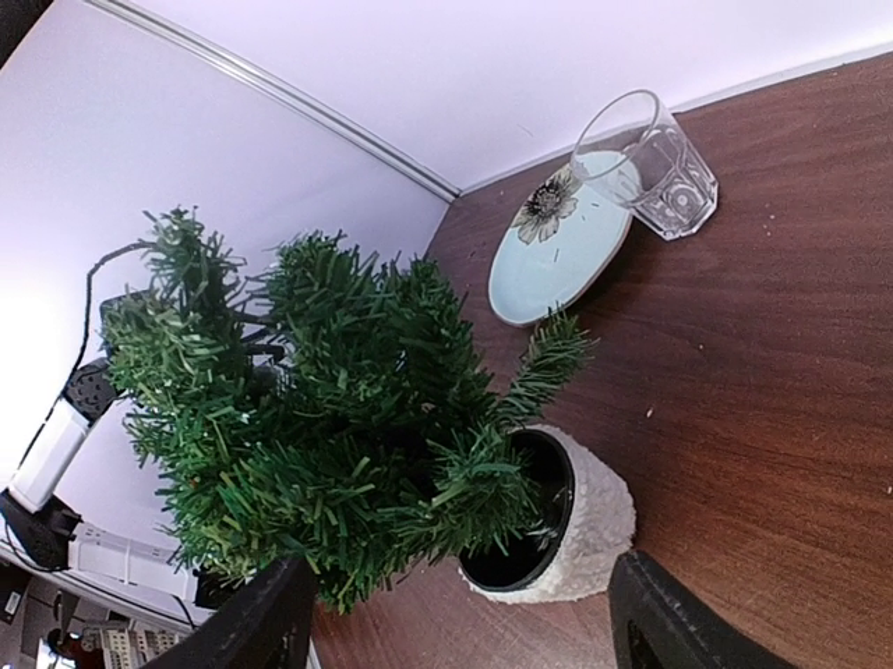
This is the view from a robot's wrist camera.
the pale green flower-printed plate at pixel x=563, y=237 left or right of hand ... right
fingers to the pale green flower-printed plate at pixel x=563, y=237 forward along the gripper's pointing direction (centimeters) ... 38.9
